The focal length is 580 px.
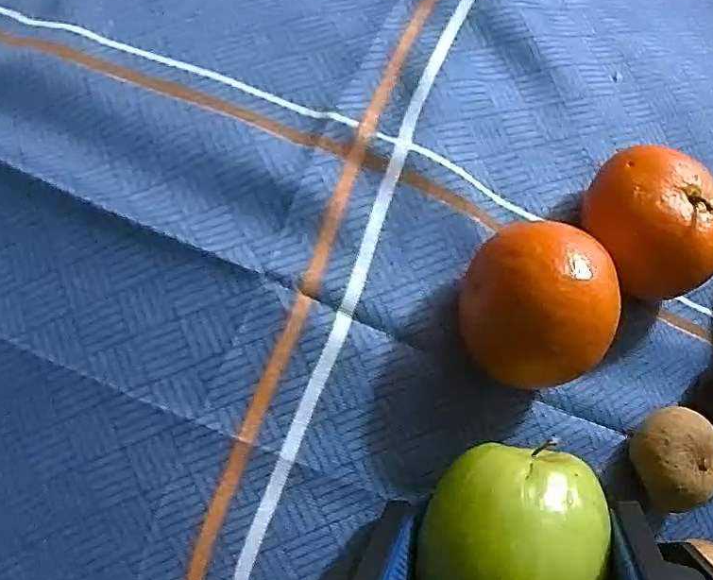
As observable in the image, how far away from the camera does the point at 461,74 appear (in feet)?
0.485

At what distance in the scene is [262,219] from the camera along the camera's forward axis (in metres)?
0.130

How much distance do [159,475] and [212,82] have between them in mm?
91

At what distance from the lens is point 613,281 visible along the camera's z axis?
0.110m

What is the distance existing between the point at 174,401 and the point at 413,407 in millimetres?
53

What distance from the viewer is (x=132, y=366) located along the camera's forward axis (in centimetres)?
11.8

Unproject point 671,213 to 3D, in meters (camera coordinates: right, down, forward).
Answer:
(0.070, -0.019, 0.116)

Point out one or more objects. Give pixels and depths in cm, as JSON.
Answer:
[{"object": "bench", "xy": [116, 170], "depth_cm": 12.6}]

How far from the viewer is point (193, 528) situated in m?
0.113

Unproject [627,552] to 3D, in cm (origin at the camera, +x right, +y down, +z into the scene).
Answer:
(4.6, 4.6, 8.6)

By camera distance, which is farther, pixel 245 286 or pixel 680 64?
pixel 680 64

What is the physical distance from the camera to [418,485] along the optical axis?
4.83 inches

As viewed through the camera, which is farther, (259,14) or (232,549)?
(259,14)

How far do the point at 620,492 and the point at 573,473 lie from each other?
46 millimetres

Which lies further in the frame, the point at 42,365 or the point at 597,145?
the point at 597,145

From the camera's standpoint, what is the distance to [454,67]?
0.148 meters

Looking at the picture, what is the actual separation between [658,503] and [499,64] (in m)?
0.126

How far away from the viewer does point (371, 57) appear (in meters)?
0.144
